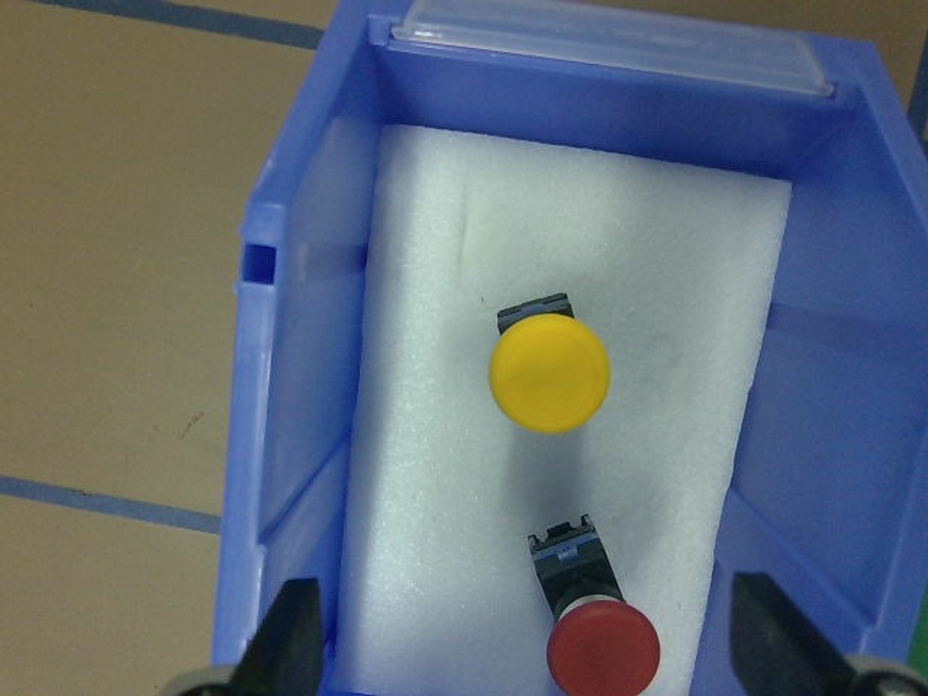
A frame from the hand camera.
how far is the yellow button @ <548, 363> in front of gripper along the direction its pointing
Roughly is fine.
Around 54 millimetres.

Relative to my gripper, is the yellow button @ <548, 363> on the left or the right?
Right.

How big a vertical shift, in the tool frame, aims the gripper at the yellow button @ <548, 363>? Roughly is fine.
Up by 48 millimetres.

